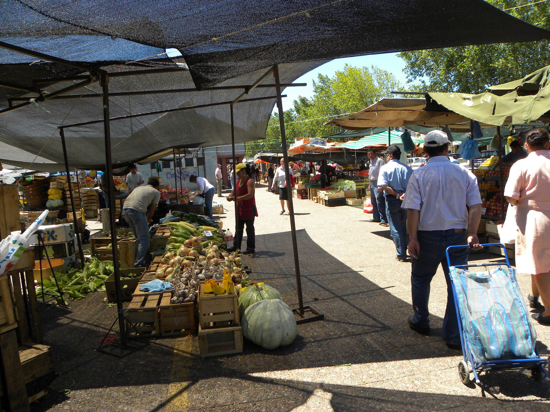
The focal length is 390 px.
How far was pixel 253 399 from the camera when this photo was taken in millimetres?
3209

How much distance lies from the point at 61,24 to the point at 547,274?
5258 mm

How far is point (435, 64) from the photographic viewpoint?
77.5ft

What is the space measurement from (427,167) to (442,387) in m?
2.00

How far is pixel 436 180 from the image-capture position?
150 inches

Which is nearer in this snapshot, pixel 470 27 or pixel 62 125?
pixel 470 27

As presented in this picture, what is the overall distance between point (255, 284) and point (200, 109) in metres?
4.79

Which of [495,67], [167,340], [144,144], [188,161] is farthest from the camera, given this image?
[188,161]

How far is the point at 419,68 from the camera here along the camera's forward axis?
24281 millimetres

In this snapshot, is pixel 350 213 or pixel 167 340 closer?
pixel 167 340

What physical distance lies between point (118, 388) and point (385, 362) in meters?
2.48

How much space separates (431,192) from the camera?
3820 mm

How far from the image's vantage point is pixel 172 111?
7352 mm

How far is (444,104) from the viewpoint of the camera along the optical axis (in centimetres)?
705

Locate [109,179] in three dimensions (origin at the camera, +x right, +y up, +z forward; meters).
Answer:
(-1.92, 0.31, 4.50)

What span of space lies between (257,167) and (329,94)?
12.7 m

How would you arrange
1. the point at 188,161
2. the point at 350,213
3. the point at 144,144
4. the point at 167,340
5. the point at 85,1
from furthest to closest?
the point at 188,161, the point at 350,213, the point at 144,144, the point at 167,340, the point at 85,1

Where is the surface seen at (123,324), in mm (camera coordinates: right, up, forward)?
(-1679, -1320, 4297)

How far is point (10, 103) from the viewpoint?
5656mm

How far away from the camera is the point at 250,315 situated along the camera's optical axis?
421cm

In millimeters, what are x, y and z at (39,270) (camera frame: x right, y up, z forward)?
(-4227, -1150, 6938)

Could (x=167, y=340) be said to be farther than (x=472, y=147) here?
No

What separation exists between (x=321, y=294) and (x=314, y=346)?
1.72 metres
